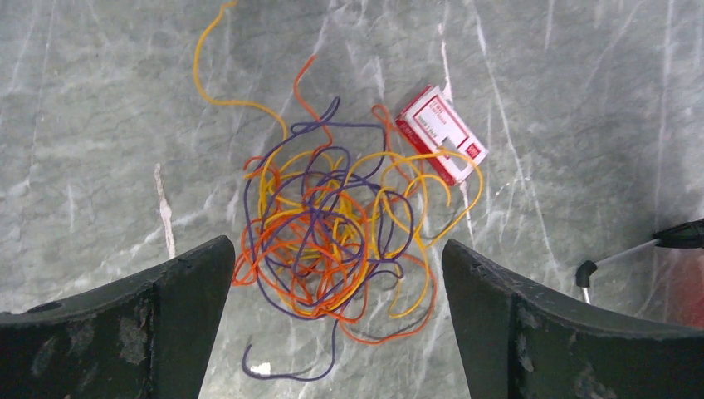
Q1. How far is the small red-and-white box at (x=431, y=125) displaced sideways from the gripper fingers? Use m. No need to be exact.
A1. right: 0.06

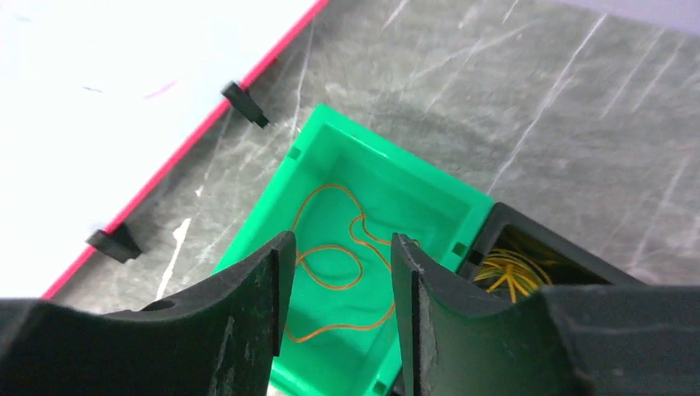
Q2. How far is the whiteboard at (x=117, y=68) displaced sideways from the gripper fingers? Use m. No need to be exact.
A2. left: 0.16

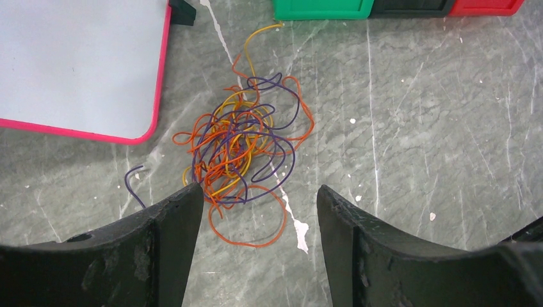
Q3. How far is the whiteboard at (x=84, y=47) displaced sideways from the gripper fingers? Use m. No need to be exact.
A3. left: 0.15

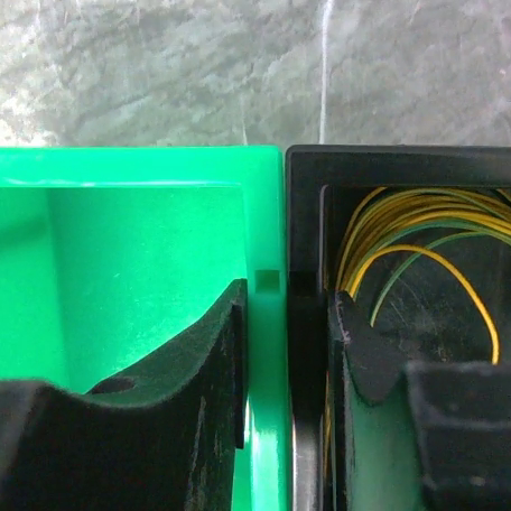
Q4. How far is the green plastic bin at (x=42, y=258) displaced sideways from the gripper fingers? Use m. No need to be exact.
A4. left: 0.11

